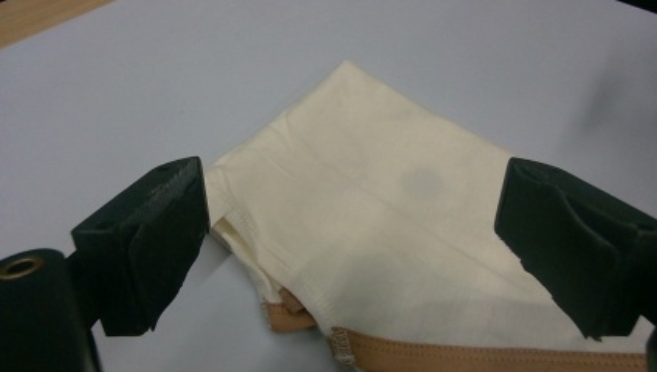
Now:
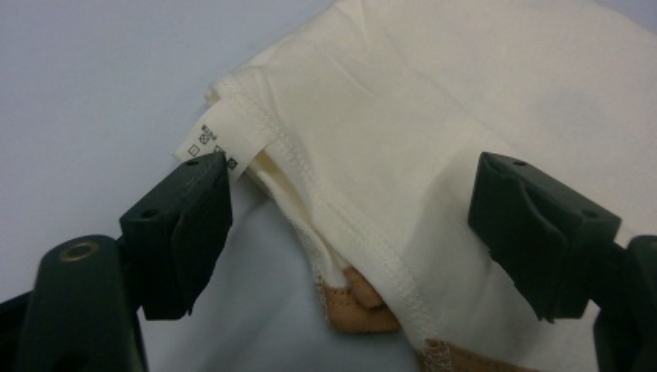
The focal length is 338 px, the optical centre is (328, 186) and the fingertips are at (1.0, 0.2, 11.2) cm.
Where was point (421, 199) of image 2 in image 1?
[328, 241]
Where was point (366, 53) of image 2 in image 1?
[290, 153]
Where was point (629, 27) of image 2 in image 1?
[453, 128]
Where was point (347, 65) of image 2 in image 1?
[278, 161]
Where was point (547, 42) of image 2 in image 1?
[406, 139]
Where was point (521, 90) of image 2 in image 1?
[391, 169]
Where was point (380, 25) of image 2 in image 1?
[298, 135]
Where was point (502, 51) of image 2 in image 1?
[378, 146]
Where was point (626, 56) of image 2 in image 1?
[453, 145]
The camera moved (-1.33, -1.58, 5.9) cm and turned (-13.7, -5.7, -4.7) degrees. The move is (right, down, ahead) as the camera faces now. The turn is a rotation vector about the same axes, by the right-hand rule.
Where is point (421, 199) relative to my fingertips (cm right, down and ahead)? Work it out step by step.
In image 1: (328, 241)
Lens distortion: small
Without the rotation = (328, 241) rotated by (13.7, 5.7, 4.7) degrees = (361, 161)
Shift in x = 361 − 421 = -60 px
Pixels from centre = 361 − 328 = 33 px
Depth = (focal length × move right − pixels from centre × move ahead) ÷ shift = (338 × (-1.33) − 33 × 5.9) ÷ (-60) = (-449.54 − 194.7) ÷ (-60) = -644.24 ÷ (-60) = 10.7 cm
Right of the camera = (x − centre x) × depth ÷ focal length = (421 − 328) × 10.7 ÷ 338 = 2.9 cm
Down from the camera = (y − centre y) × depth ÷ focal length = (199 − 186) × 10.7 ÷ 338 = 0.4 cm
Offset = (right, down, depth) − fingertips = (2.9, 0.4, 10.7) − (1.0, 0.2, 11.2) = (1.9, 0.2, -0.5) cm
Between the fingers? yes
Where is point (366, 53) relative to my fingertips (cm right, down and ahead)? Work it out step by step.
In image 1: (290, 153)
Lens distortion: small
Without the rotation = (290, 153) rotated by (13.7, 5.7, 4.7) degrees = (329, 66)
Shift in x = 329 − 366 = -37 px
Pixels from centre = 329 − 328 = 1 px
Depth = (focal length × move right − pixels from centre × move ahead) ÷ shift = (338 × (-1.33) − 1 × 5.9) ÷ (-37) = (-449.54 − 5.9) ÷ (-37) = -455.44 ÷ (-37) = 12.3 cm
Right of the camera = (x − centre x) × depth ÷ focal length = (366 − 328) × 12.3 ÷ 338 = 1.4 cm
Down from the camera = (y − centre y) × depth ÷ focal length = (53 − 186) × 12.3 ÷ 338 = -4.8 cm
Offset = (right, down, depth) − fingertips = (1.4, -4.8, 12.3) − (1.0, 0.2, 11.2) = (0.4, -5.0, 1.1) cm
Between the fingers? no
